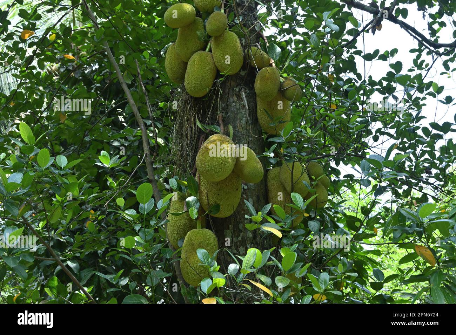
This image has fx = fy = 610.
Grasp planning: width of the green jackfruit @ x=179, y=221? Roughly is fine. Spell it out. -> twenty-five centimetres
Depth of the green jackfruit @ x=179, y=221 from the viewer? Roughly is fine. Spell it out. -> four hundred six centimetres
